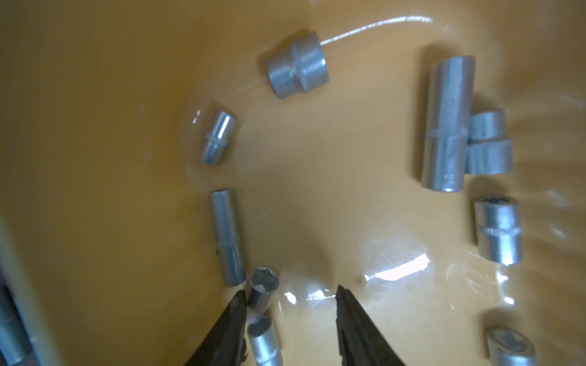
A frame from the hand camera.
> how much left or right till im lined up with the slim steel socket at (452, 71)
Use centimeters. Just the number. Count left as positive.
-6.1
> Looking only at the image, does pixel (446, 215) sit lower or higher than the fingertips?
higher
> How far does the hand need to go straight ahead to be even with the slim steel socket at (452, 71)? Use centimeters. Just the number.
2.5
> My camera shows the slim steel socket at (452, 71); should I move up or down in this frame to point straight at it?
up
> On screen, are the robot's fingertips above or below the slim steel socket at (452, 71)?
below
